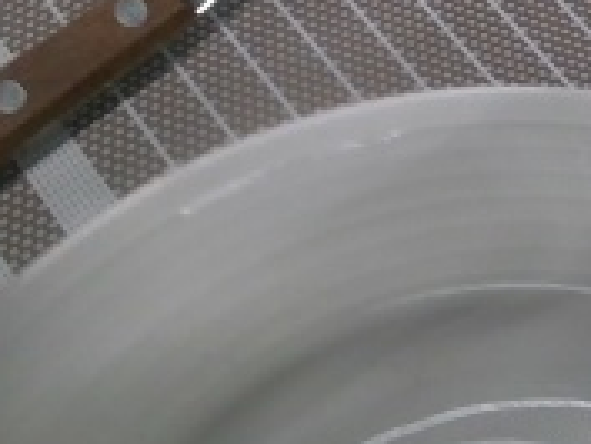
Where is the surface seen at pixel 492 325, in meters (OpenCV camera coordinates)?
(0.030, 0.015, 0.112)

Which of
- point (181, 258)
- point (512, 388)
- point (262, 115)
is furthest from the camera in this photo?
point (262, 115)

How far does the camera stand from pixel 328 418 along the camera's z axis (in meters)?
0.113

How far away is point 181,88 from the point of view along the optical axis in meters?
0.140

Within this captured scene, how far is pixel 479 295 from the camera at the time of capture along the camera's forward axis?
0.109 m

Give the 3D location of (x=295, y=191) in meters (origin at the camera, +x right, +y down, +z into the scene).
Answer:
(0.000, -0.004, 0.100)

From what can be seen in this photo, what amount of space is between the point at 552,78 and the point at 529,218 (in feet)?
0.178

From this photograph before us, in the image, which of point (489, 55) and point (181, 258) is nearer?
point (181, 258)

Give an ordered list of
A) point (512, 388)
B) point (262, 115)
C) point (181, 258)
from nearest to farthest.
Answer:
point (181, 258), point (512, 388), point (262, 115)

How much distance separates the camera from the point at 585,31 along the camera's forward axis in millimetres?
153

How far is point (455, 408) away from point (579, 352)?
0.070ft

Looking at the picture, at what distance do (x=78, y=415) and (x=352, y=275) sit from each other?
0.133ft

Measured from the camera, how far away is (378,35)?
0.147 m

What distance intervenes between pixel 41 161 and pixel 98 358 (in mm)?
52

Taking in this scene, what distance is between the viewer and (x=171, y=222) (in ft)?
0.316

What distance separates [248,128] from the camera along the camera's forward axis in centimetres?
13.9

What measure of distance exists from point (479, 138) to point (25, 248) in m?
0.080

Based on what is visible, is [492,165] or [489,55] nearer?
[492,165]

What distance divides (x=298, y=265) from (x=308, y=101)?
0.166 ft

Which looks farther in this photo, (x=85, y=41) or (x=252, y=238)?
(x=85, y=41)

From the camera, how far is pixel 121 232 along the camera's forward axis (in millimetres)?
95

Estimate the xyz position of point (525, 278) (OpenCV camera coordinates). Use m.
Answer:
(0.034, 0.008, 0.109)

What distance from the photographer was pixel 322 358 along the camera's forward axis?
106 mm
